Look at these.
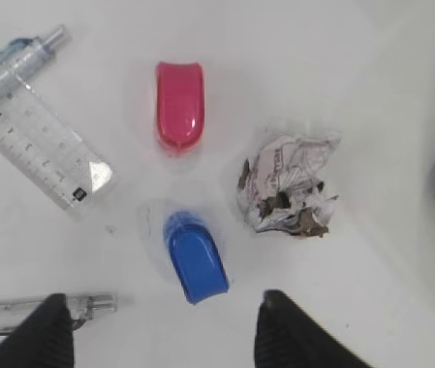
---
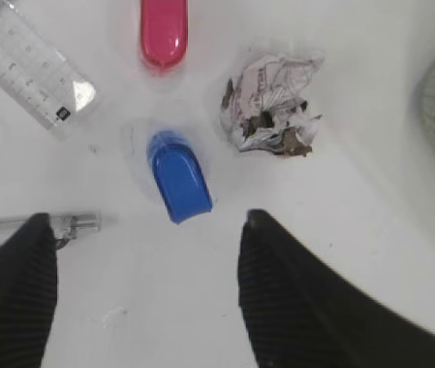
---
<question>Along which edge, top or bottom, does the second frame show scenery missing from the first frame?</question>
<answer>bottom</answer>
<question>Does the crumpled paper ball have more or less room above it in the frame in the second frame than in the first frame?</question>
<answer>less</answer>
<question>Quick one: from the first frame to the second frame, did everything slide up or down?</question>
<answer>up</answer>
